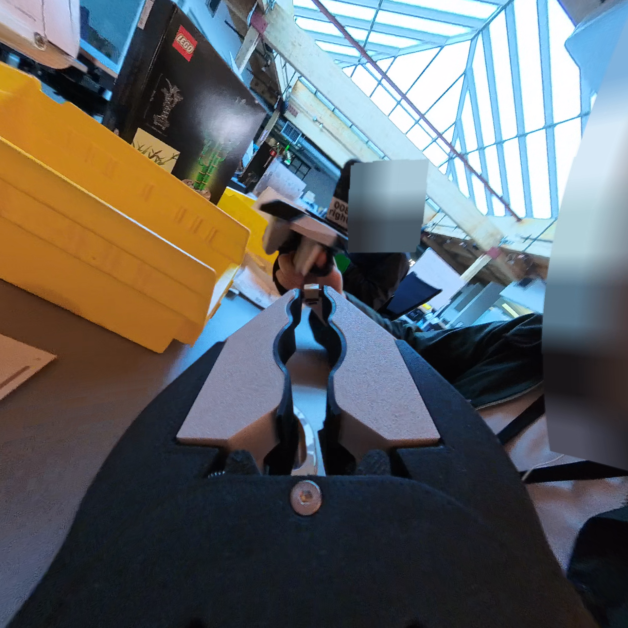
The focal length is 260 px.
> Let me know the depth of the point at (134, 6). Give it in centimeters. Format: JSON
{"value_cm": 405.9}
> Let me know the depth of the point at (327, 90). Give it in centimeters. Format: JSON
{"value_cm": 498.7}
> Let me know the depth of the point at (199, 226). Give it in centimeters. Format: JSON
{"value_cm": 37.1}
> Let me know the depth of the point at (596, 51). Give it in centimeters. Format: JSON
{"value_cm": 158.3}
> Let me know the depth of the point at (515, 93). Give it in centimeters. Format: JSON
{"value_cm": 440.9}
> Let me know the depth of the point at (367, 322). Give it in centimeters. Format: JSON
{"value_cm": 10.5}
